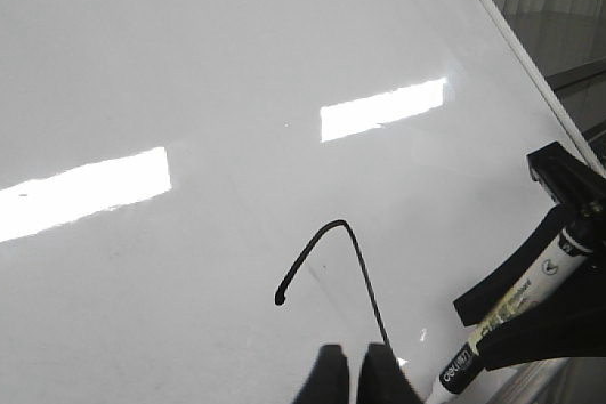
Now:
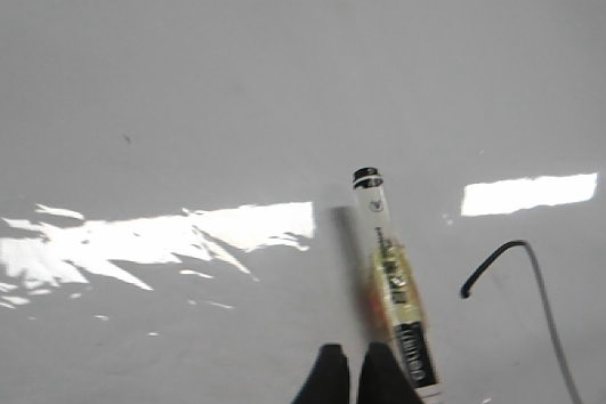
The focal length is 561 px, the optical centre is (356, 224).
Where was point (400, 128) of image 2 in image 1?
[178, 116]
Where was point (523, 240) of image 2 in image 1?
[341, 219]
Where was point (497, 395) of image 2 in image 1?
hidden
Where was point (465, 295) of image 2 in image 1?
[280, 301]
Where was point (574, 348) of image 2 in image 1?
[403, 324]
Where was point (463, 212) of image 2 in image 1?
[269, 204]
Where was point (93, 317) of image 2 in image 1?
out of view
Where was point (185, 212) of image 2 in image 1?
out of view
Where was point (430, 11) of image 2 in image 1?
out of view
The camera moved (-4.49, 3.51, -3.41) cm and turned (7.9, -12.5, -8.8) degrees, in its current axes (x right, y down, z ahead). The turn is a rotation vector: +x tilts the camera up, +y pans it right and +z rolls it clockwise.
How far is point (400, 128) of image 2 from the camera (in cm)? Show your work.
Match in image 1: (178, 116)
Lens distortion: small
Corrected for the turn = (178, 116) rotated by (-7.9, 12.5, 8.8) degrees = (319, 182)
Shift in x = 319 - 400 = -81 px
Pixels from centre = 319 - 356 = -37 px
Depth = (focal length * move right - pixels from centre * move ahead) / shift = (561 * (-4.49) - (-37) * (-3.41)) / (-81) = (-2518.89 - 126.17) / (-81) = -2645.06 / (-81) = 32.7 cm
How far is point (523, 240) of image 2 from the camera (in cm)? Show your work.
Match in image 1: (341, 219)
Lens distortion: small
Corrected for the turn = (341, 219) rotated by (-7.9, 12.5, 8.8) degrees = (460, 305)
Shift in y = 305 - 240 = 65 px
Pixels from centre = 305 - 224 = 81 px
Depth = (focal length * move down - pixels from centre * move ahead) / shift = (561 * 3.51 - 81 * (-3.41)) / 65 = (1969.11 - (-276.21)) / 65 = 2245.32 / 65 = 34.5 cm
